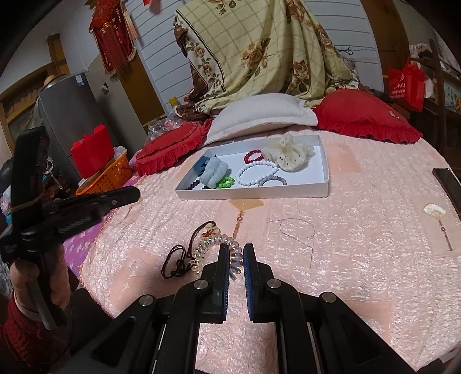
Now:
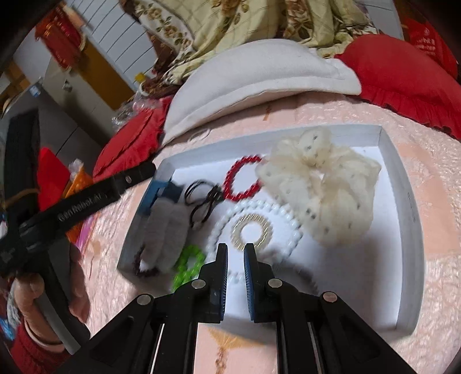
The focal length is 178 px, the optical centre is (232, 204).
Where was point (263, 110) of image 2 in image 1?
[266, 134]
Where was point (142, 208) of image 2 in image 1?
[195, 167]
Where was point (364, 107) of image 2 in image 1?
[318, 131]
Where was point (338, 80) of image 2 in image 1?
[305, 118]
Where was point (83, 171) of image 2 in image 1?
[125, 156]
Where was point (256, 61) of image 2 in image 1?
[266, 107]
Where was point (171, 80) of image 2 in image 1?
[201, 110]
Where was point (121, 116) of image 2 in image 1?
[156, 128]
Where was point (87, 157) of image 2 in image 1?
hidden
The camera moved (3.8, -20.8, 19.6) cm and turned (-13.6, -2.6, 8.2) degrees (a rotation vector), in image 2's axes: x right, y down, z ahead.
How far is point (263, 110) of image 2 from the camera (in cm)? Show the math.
Match in image 1: (266, 134)
Lens distortion: too large to triangulate
Depth by eye ≈ 29.7 cm
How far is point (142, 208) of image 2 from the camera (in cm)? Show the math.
Match in image 1: (195, 167)
Lens distortion: too large to triangulate
Depth by eye ≈ 25.1 cm
